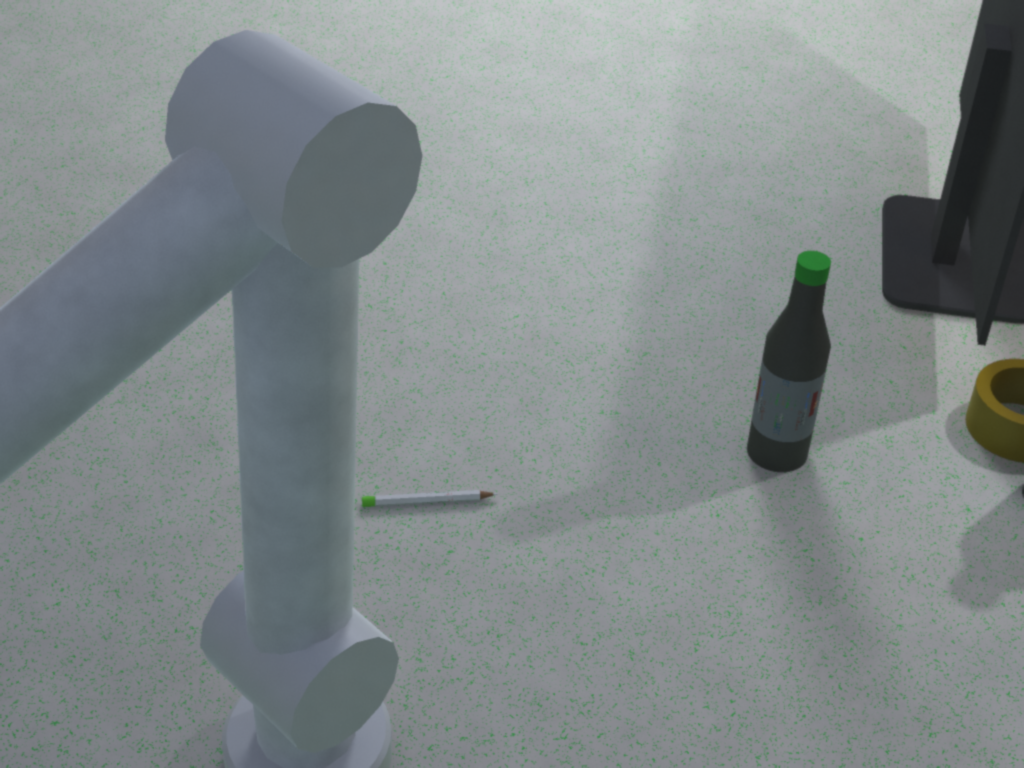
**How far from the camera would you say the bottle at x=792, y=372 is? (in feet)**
~4.6 ft

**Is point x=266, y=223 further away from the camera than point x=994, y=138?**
no

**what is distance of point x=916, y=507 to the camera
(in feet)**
~4.8 ft

